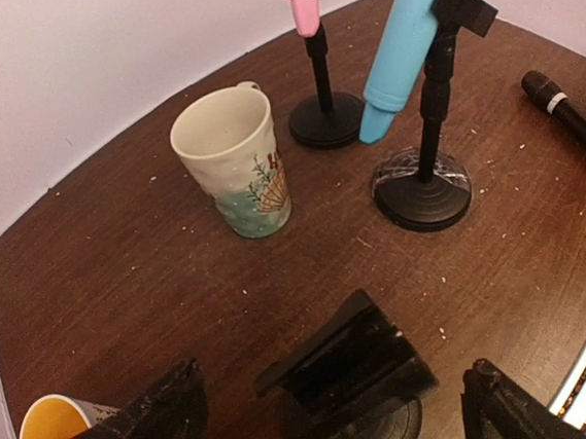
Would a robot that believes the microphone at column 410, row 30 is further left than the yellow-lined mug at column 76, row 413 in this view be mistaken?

Yes.

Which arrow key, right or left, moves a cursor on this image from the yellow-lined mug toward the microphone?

Right.

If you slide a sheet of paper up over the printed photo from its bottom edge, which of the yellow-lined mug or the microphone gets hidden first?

The yellow-lined mug.

